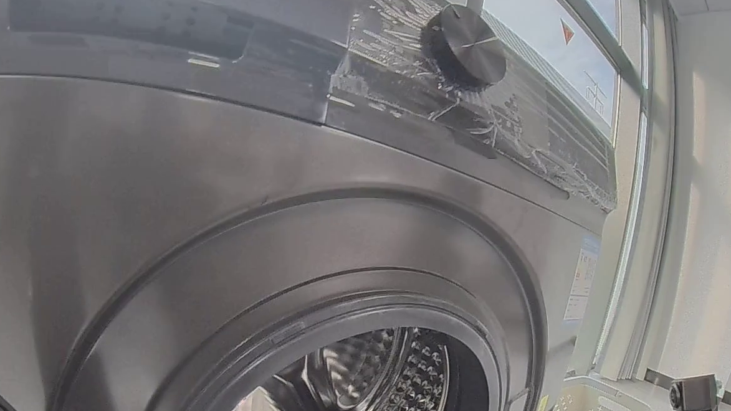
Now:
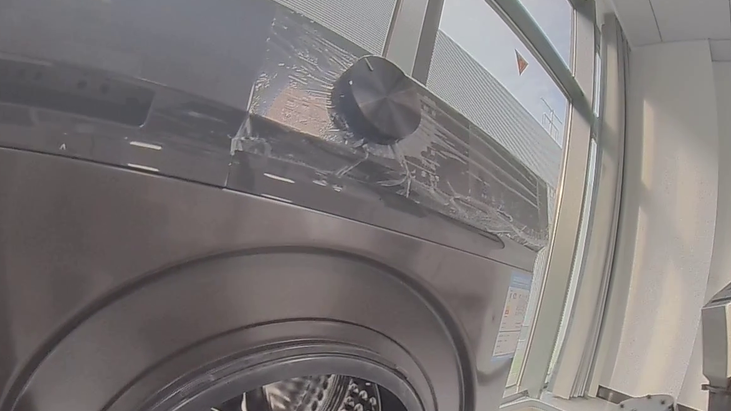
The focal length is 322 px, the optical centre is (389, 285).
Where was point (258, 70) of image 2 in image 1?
[351, 11]
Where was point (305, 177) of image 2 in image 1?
[399, 119]
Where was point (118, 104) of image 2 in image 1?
[212, 36]
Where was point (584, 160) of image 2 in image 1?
[634, 133]
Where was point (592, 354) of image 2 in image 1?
[641, 335]
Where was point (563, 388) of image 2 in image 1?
[610, 370]
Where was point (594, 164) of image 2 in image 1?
[644, 137]
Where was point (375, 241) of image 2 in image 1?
[463, 190]
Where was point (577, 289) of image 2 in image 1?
[627, 268]
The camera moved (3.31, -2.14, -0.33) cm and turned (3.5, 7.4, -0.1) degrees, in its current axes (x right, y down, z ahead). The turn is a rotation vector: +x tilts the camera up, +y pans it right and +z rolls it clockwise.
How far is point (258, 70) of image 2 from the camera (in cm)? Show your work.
Match in image 1: (351, 11)
Lens distortion: too large to triangulate
Estimated depth ~ 14.9 cm
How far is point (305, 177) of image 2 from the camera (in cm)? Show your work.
Match in image 1: (399, 119)
Lens distortion: too large to triangulate
Estimated depth ~ 18.3 cm
